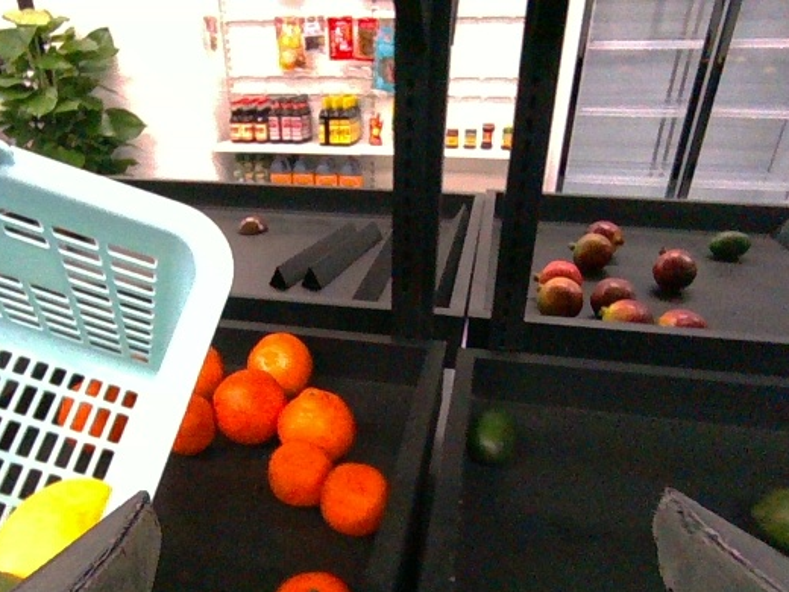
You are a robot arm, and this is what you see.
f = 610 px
1. Estimate the left/right move needed to align the gripper with the basket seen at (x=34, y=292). Use centimetres.
left: 21
2. Distance from the jaw tips to the basket along the approach axis, in centimetres? Digits only.
28
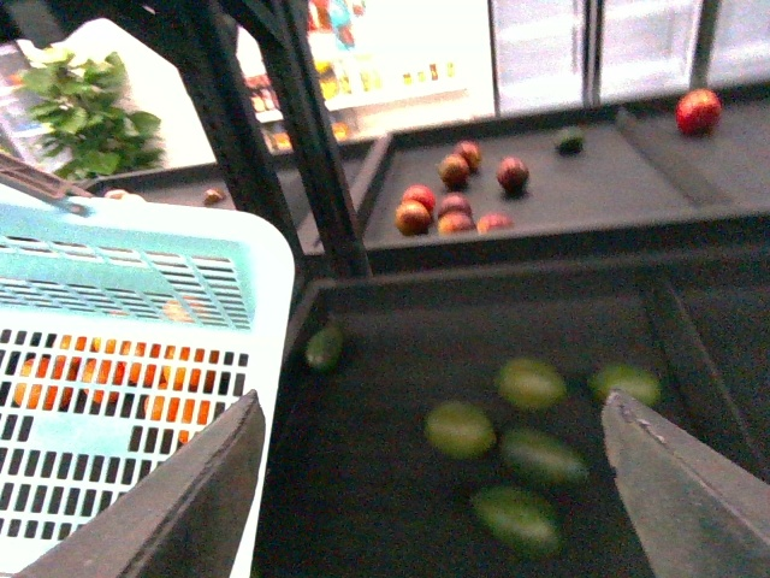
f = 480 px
3. Estimate the left/right move needed to align the gripper with the basket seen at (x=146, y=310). Use centimetres.
left: 22
4. Distance from the jaw tips to the basket along the approach axis, in centimetres? Digits only.
29
